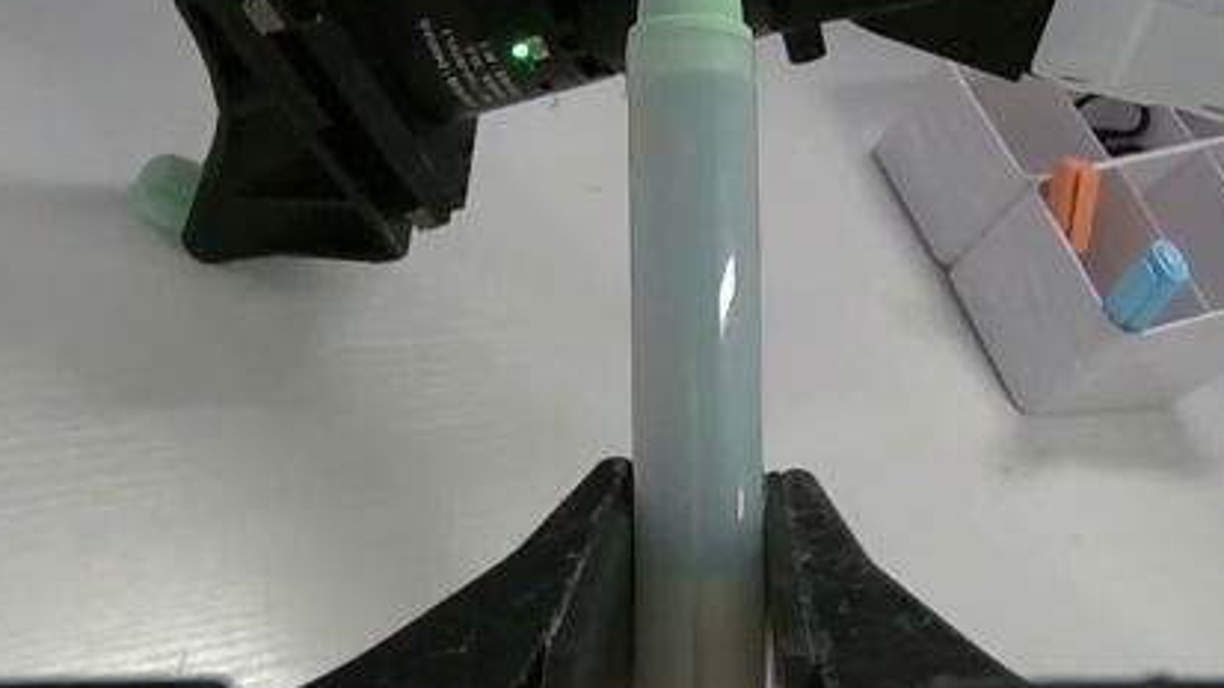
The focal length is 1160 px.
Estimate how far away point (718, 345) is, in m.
0.129
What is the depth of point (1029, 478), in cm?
54.5
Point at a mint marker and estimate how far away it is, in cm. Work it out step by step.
Position in the image: (694, 45)
Opposite edges: (633, 296), (760, 294)
Apparent span = √((760 - 633)² + (296 - 294)²) = 127 px
Actual span ≈ 1.5 cm
Depth = focal length · actual span / apparent span = 1160 · 1.5 / 127 = 13.7 cm
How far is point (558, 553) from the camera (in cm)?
10.7
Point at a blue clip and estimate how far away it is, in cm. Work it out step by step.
Position in the image: (1142, 298)
Opposite edges: (1117, 326), (1177, 253)
Apparent span = √((1177 - 1117)² + (326 - 253)²) = 94 px
Actual span ≈ 4.3 cm
Depth = focal length · actual span / apparent span = 1160 · 4.3 / 94 = 53.1 cm
